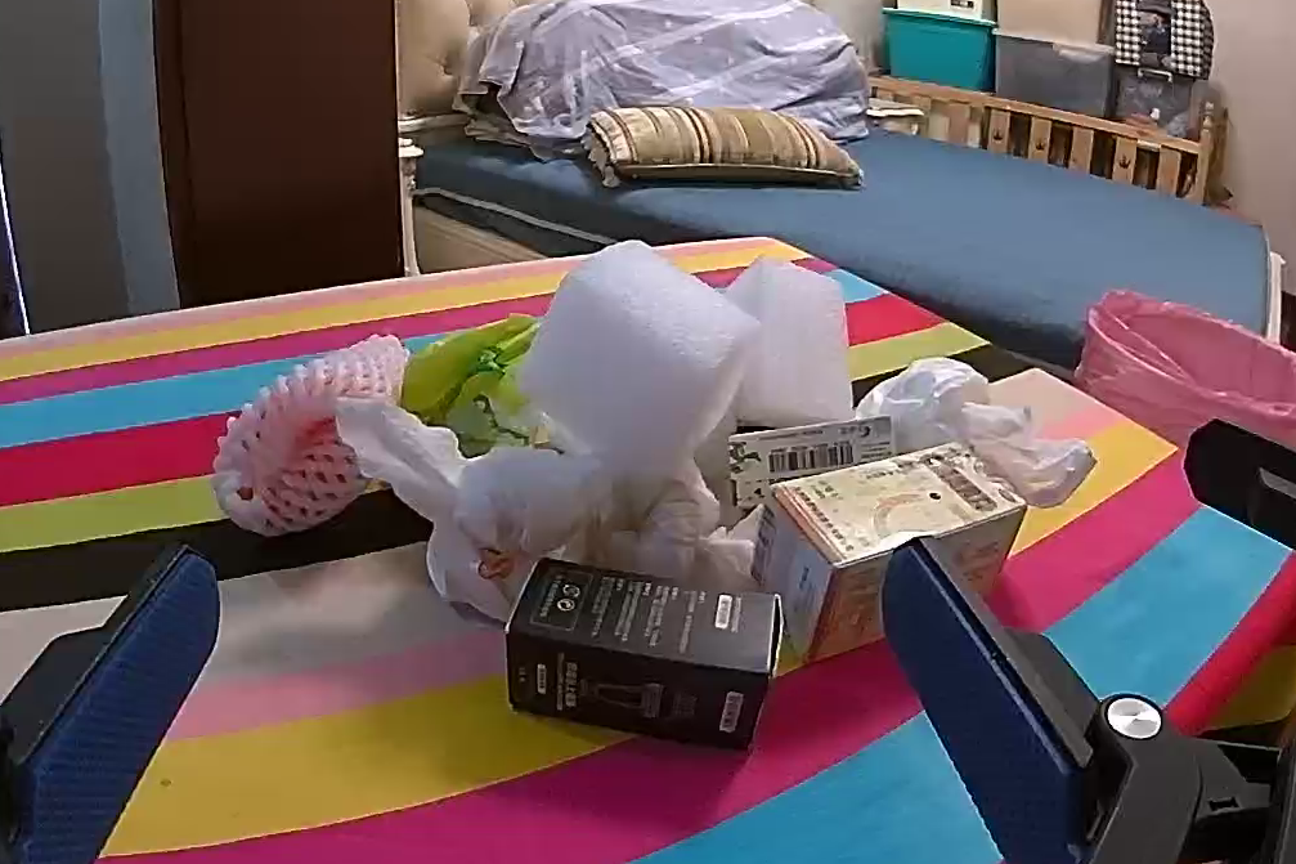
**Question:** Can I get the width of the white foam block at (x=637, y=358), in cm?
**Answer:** 7.2 cm

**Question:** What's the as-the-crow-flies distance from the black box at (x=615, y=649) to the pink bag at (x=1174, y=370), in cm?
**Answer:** roughly 43.3 cm

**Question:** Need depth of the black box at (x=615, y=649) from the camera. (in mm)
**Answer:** About 224 mm from the camera.

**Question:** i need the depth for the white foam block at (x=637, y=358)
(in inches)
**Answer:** I'd estimate 10.5 in.

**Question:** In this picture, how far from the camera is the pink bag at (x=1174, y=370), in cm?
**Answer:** Depth: 40.5 cm.

